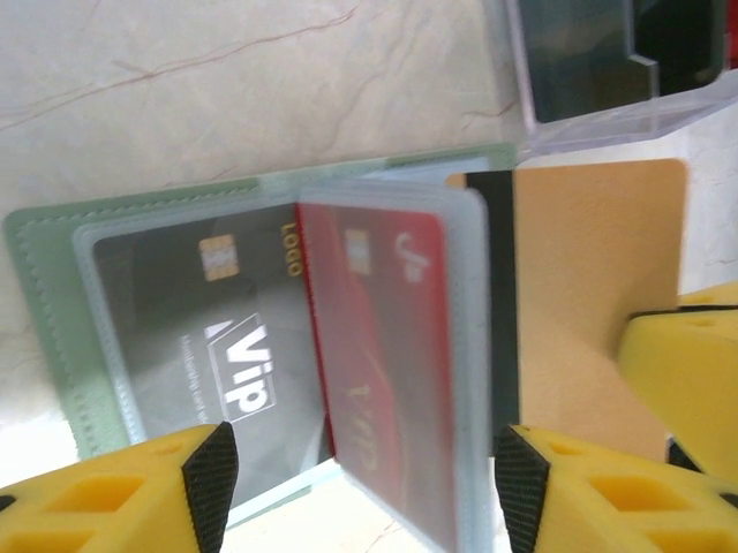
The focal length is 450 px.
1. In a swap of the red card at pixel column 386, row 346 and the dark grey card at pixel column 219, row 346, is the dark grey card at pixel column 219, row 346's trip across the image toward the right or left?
right
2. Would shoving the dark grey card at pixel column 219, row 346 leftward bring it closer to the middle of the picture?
no
